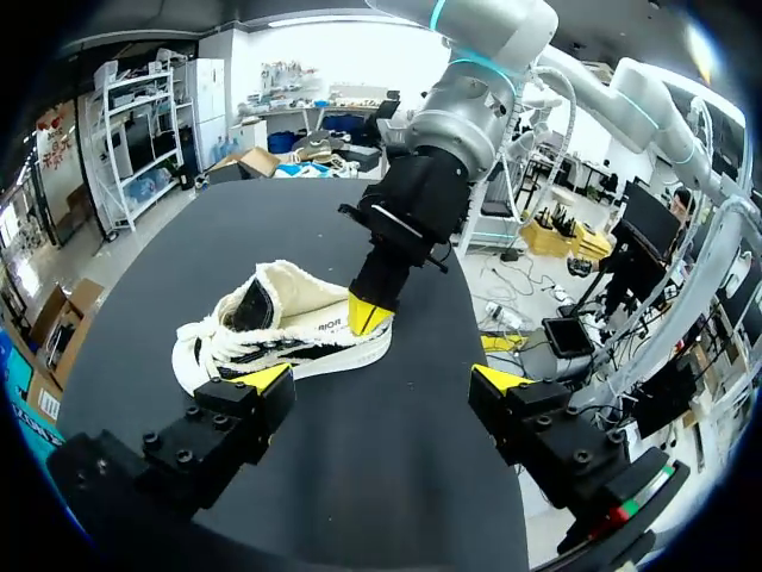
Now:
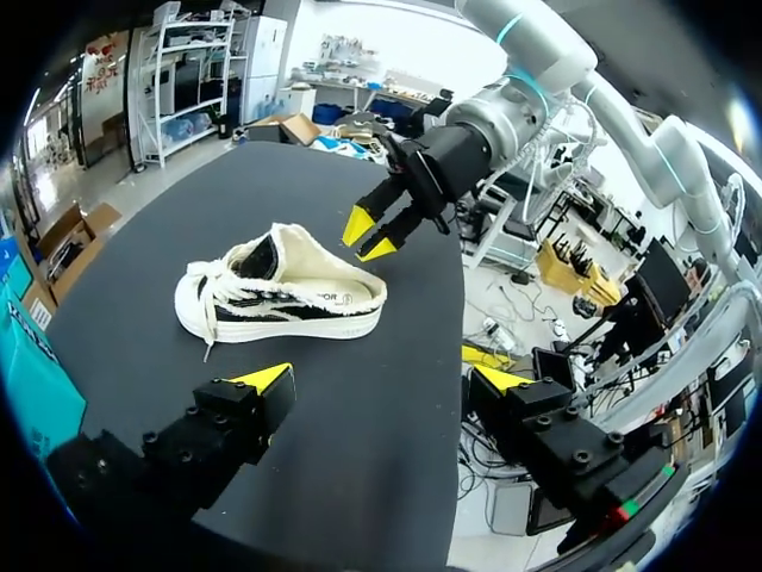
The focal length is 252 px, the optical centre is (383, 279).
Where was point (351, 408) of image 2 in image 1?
[388, 436]
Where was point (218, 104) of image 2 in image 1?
[174, 156]
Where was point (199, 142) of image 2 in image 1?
[164, 198]
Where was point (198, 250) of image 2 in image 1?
[185, 311]
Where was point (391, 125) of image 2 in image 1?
[347, 138]
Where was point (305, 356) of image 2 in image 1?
[321, 393]
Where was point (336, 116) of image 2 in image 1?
[291, 141]
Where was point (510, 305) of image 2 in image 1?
[507, 284]
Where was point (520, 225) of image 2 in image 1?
[497, 204]
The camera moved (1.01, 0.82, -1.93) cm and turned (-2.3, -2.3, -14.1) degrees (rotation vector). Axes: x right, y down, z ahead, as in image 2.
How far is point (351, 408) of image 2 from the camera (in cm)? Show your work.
Same point in image 1: (388, 436)
Lens distortion: too large to triangulate
Depth ≈ 23.8 cm
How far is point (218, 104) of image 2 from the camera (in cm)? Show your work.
Same point in image 1: (174, 156)
Lens distortion: too large to triangulate
Depth ≈ 226.8 cm
